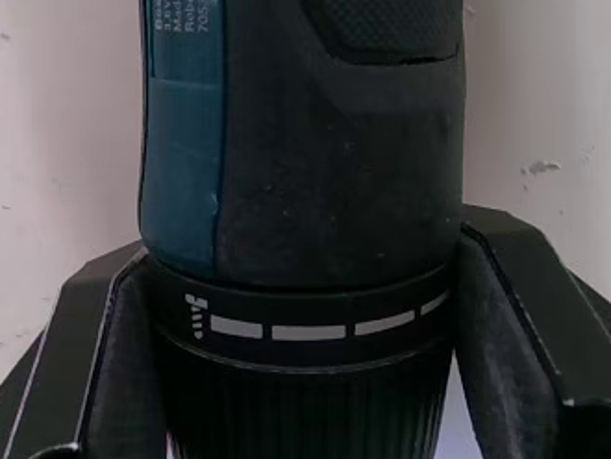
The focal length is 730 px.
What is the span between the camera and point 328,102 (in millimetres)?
69

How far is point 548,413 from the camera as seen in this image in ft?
0.216

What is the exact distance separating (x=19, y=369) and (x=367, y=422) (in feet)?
0.125

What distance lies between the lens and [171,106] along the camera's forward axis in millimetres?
75

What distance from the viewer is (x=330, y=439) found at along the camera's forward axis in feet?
0.272

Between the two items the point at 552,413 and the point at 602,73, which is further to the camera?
the point at 602,73

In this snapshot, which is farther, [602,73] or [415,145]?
[602,73]

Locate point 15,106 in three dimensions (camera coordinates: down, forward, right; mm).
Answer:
(-20, 113, -47)

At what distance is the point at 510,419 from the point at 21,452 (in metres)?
0.047

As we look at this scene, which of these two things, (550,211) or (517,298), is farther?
(550,211)

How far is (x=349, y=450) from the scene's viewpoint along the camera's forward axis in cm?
8.4

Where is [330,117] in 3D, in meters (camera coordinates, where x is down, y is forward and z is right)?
(-0.011, 0.070, 0.002)

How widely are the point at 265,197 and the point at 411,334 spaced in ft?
0.076

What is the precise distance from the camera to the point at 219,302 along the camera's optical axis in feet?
0.252

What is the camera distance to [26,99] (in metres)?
0.112

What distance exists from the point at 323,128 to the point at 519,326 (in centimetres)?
2.6

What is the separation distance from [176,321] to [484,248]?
0.035 m

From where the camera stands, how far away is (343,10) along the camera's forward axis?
6.7cm

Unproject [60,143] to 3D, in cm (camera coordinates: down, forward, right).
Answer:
(-1.4, 11.4, -4.0)

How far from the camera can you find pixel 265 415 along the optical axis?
3.19 inches
